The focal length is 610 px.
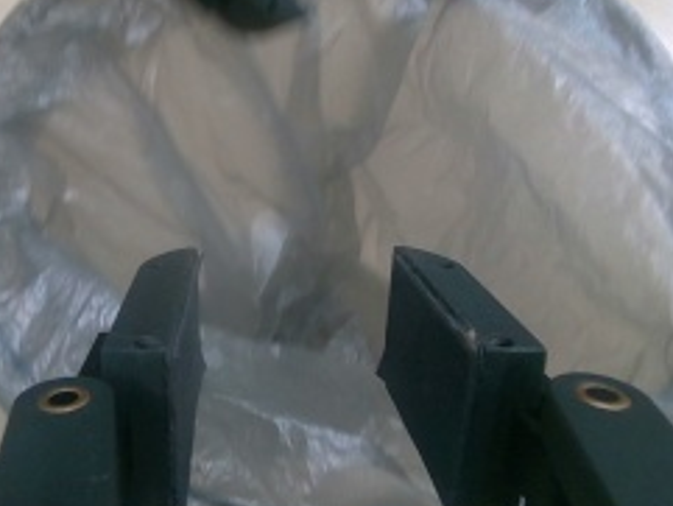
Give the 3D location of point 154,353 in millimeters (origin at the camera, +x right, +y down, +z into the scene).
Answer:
(-21, 12, 69)

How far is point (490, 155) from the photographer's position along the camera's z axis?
0.172 m

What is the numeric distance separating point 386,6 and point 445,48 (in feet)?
0.065

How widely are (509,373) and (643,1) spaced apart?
1.511ft

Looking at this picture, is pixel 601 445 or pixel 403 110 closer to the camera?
pixel 601 445

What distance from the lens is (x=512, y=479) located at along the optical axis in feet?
0.264

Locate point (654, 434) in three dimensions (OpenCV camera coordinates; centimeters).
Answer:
(3.2, 1.9, 6.9)

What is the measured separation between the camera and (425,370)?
0.090 metres

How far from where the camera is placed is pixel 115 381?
0.226 feet

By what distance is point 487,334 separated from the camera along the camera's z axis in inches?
3.12

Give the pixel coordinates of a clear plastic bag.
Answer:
(515,155)

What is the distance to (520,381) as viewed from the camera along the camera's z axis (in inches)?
3.04

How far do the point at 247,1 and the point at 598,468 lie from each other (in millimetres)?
118

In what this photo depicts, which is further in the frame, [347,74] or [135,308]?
[347,74]

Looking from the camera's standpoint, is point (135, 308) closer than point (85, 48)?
Yes

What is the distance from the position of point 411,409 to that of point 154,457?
0.040 m

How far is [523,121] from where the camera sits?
0.164 m

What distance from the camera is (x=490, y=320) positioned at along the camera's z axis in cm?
8.3
